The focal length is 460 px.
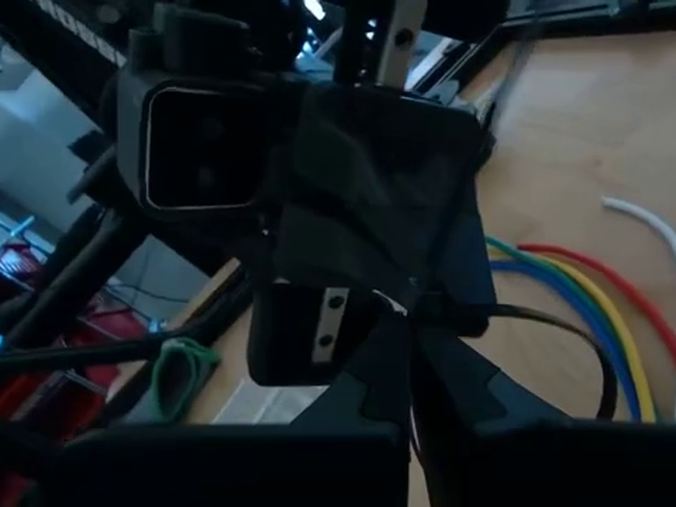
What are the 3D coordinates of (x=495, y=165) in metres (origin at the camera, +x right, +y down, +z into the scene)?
(0.130, -0.073, 0.369)

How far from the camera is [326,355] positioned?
0.204 m

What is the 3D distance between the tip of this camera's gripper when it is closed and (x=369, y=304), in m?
0.097

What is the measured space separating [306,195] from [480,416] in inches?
4.42

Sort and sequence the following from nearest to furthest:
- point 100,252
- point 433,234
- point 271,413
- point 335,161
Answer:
point 433,234
point 335,161
point 271,413
point 100,252

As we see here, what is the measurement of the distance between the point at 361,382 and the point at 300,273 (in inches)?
3.90

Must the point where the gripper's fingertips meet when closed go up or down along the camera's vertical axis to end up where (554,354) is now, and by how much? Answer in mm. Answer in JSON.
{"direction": "down", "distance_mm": 32}

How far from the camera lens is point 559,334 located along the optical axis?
0.226 metres

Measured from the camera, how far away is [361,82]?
15.0 centimetres

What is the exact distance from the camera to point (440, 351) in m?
0.080

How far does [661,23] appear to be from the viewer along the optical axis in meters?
0.315

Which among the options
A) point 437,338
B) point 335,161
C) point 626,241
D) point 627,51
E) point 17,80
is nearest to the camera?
point 437,338

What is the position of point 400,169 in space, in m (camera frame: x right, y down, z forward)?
(0.019, -0.025, 0.137)

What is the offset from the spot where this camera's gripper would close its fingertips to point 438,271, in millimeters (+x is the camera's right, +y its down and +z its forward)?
(9, -15, 2)

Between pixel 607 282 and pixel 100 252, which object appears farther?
pixel 100 252

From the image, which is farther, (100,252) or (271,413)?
(100,252)

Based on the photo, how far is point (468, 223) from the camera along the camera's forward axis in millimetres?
123

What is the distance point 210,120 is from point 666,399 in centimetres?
20.5

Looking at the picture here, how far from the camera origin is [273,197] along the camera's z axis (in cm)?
17.1

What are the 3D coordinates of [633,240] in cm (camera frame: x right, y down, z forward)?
(15.6, -0.7, 22.9)

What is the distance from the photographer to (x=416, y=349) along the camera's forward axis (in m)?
0.085

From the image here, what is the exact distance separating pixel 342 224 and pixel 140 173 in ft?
0.232

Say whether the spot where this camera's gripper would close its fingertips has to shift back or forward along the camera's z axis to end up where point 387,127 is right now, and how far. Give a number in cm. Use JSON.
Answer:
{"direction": "forward", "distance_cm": 3.4}

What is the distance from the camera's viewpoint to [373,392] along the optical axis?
6.6cm

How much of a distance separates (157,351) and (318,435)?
54.8 cm

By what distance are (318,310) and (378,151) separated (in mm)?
84
